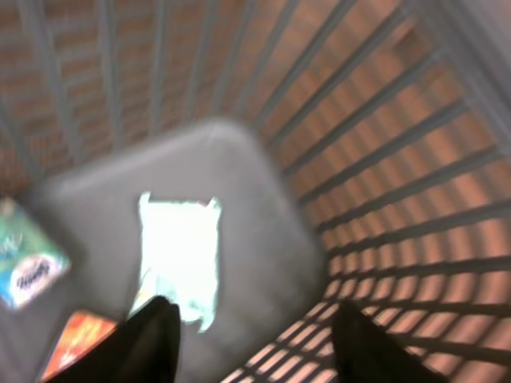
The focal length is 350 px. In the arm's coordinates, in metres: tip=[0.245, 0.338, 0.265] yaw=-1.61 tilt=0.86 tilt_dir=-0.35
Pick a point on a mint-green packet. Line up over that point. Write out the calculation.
Mint-green packet: pixel (1, 243)
Spot straight below the gripper: (158, 314)
Gap right in the picture ≈ -0.126 m
Gap up in the picture ≈ 0.050 m
Picture right, in the arm's axes = (cos(yaw), sin(yaw)) = (cos(-1.61), sin(-1.61)) = (-0.039, -0.999)
Picture up, in the arm's axes = (-sin(yaw), cos(yaw)) = (0.999, -0.039)
Move = gap right · picture right + gap up · picture up = -0.126 · (-0.039, -0.999) + 0.050 · (0.999, -0.039) = (0.055, 0.124) m
Target = tip + move = (0.245, 0.338) + (0.055, 0.124) = (0.300, 0.462) m
Distance to move = √(0.055² + 0.124²) = 0.136 m
Lined up already (within 0.02 m)? 0.136 ≥ 0.02, so no
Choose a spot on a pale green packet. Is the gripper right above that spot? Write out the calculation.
Pale green packet: pixel (179, 266)
Spot straight below the gripper: (158, 314)
Gap right in the picture ≈ 0.015 m
Gap up in the picture ≈ 0.045 m
Picture right, in the arm's axes = (cos(yaw), sin(yaw)) = (cos(-1.61), sin(-1.61)) = (-0.039, -0.999)
Picture up, in the arm's axes = (-sin(yaw), cos(yaw)) = (0.999, -0.039)
Move = gap right · picture right + gap up · picture up = 0.015 · (-0.039, -0.999) + 0.045 · (0.999, -0.039) = (0.044, -0.017) m
Target = tip + move = (0.245, 0.338) + (0.044, -0.017) = (0.289, 0.321) m
Distance to move = √(0.044² + (-0.017)²) = 0.047 m
Lined up (within 0.02 m)? 0.047 ≥ 0.02, so no
